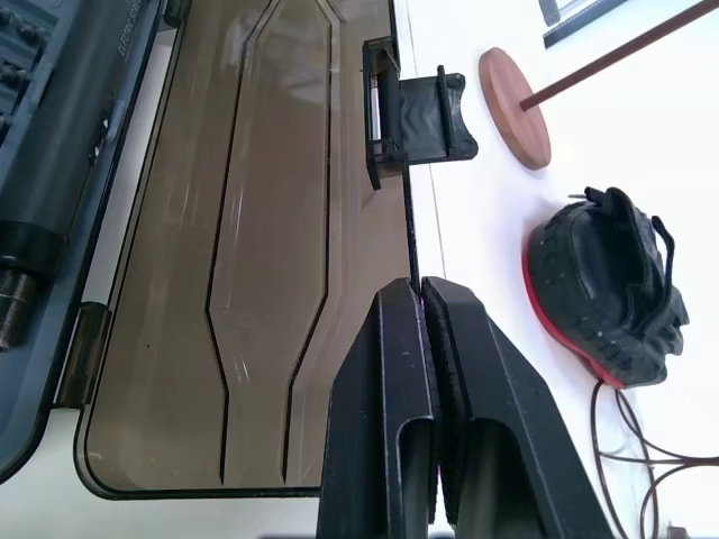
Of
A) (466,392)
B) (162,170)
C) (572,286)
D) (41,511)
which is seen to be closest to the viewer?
(466,392)

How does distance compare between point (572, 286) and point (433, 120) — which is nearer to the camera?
point (433, 120)

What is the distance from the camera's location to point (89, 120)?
14.4 centimetres

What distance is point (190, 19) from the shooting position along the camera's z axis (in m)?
0.18

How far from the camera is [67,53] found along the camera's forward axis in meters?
0.14

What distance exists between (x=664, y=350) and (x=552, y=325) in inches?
5.20

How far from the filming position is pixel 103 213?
14.5 centimetres

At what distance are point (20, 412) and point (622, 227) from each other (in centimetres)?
40.3

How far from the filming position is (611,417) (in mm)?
440

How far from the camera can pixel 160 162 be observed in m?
0.16

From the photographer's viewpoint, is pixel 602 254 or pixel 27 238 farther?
pixel 602 254

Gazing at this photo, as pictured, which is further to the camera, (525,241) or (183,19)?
(525,241)

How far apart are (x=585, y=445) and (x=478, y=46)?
42.3 cm

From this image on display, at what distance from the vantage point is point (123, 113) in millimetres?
156

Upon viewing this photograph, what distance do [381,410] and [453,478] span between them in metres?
0.01

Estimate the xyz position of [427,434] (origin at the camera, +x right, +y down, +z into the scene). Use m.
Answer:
(0.010, 0.023, 0.060)

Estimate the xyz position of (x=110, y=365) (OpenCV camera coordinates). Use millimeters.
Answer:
(-74, 29, 133)

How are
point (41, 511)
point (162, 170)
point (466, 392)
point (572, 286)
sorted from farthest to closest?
1. point (572, 286)
2. point (162, 170)
3. point (41, 511)
4. point (466, 392)

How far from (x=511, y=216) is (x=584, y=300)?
101 mm

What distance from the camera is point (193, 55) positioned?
177mm

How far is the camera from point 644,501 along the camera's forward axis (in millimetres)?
433

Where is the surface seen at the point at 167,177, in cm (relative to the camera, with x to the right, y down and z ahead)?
(-6.8, -3.3, 16.0)

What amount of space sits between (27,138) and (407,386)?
0.443 ft
